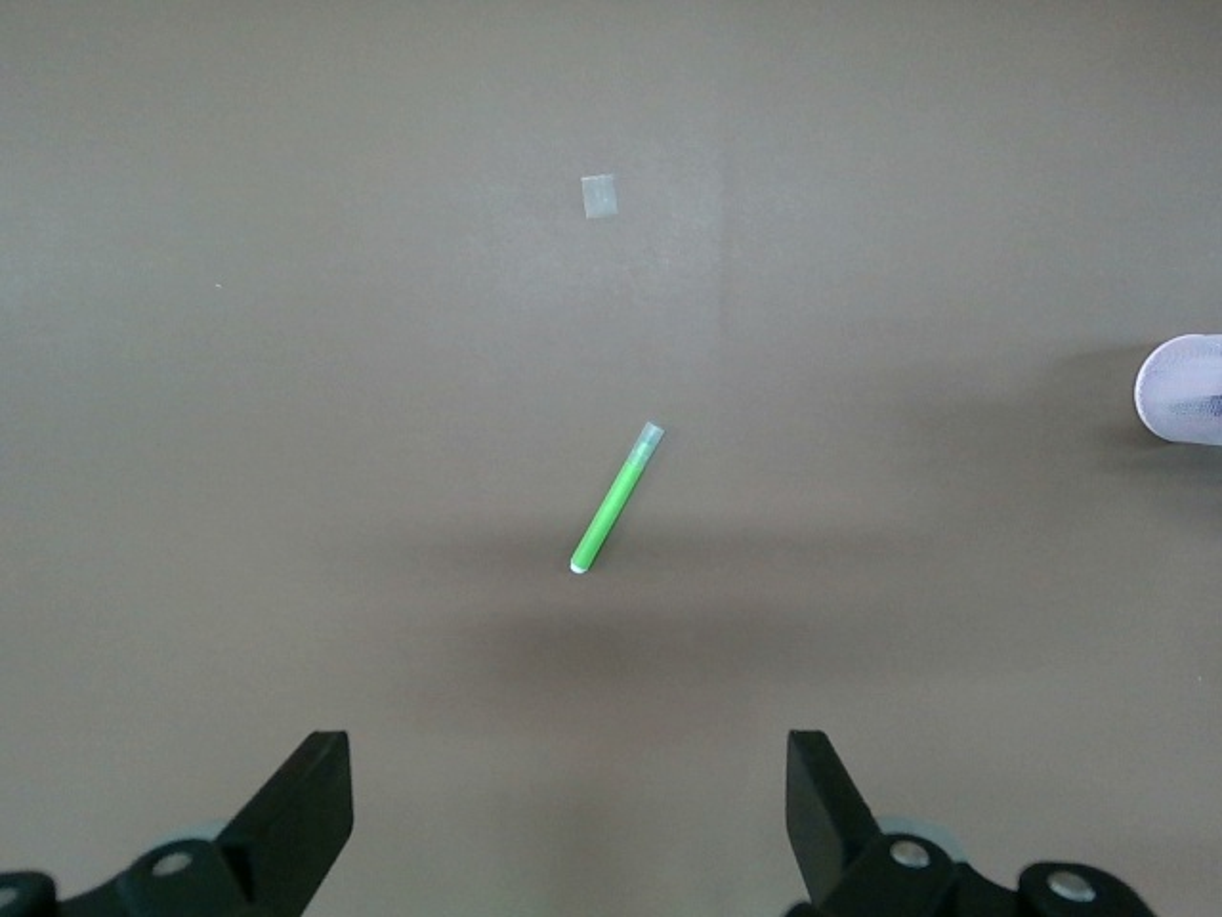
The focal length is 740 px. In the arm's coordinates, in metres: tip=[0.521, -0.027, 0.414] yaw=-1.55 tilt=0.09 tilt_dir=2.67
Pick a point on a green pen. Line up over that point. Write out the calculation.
Green pen: at (621, 488)
Spot straight below the gripper: (627, 454)
Error right in the image: about -0.006 m
Error up in the image: about -0.026 m
Image right, in the arm's axes = (cos(yaw), sin(yaw)) = (cos(-1.55), sin(-1.55)) = (0.021, -1.000)
Image up, in the arm's axes = (-sin(yaw), cos(yaw)) = (1.000, 0.021)
Move = error right * image right + error up * image up = -0.006 * (0.021, -1.000) + (-0.026) * (1.000, 0.021) = (-0.026, 0.005) m
Target = tip + move = (0.521, -0.027) + (-0.026, 0.005) = (0.495, -0.022) m
Length of the move = sqrt((-0.026)^2 + 0.005^2) = 0.026 m
Lined up before moving (within 0.02 m)? 0.026 >= 0.02, so no
